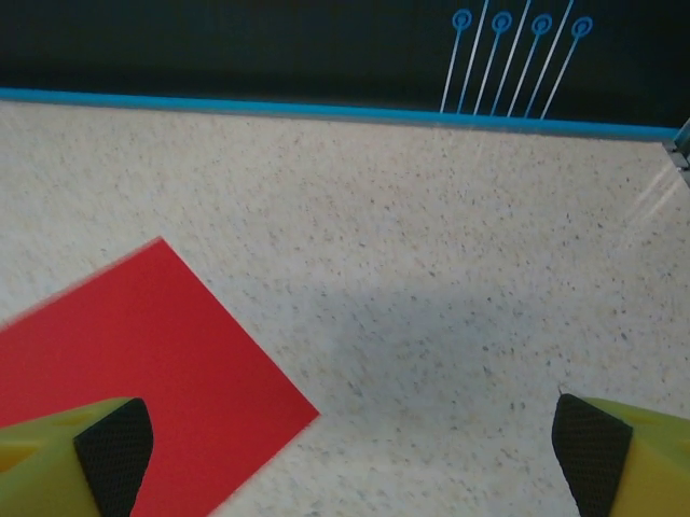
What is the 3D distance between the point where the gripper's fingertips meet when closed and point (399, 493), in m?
0.163

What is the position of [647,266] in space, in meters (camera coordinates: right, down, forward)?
(0.233, 0.003, 0.324)

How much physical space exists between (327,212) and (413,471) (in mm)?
203

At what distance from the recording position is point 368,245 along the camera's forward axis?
0.330 metres

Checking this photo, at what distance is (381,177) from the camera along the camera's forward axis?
1.240ft

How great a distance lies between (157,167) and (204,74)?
0.136 m

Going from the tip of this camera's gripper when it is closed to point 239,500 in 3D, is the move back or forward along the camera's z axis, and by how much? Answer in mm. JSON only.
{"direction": "forward", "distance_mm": 129}

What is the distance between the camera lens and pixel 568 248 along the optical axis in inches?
13.11

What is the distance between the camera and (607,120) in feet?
1.483

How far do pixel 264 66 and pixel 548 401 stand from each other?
39.8 centimetres

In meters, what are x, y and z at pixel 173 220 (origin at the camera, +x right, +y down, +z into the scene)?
(-0.140, -0.034, 0.339)

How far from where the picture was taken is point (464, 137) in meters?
0.417

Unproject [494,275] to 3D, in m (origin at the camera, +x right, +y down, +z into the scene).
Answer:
(0.110, 0.009, 0.315)

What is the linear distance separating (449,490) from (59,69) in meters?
0.544

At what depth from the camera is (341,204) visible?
35.5cm

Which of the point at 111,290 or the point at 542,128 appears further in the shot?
the point at 542,128

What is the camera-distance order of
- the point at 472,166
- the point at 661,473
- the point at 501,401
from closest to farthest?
the point at 661,473, the point at 501,401, the point at 472,166

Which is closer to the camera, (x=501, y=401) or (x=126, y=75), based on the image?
(x=501, y=401)

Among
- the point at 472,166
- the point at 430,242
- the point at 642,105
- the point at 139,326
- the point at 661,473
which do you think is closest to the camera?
the point at 661,473

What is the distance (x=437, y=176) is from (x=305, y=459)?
0.260 meters

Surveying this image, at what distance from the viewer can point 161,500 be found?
0.218 metres

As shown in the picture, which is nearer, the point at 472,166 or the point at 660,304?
the point at 660,304

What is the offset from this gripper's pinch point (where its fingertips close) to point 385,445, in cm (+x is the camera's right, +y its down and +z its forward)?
(2.1, 7.0, 14.8)

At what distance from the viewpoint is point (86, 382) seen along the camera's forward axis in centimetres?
25.4

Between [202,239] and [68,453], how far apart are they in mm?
273

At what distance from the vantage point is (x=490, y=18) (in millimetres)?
383

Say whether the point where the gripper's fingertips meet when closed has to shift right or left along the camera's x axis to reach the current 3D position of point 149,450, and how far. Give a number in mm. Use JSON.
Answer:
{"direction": "left", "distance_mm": 46}
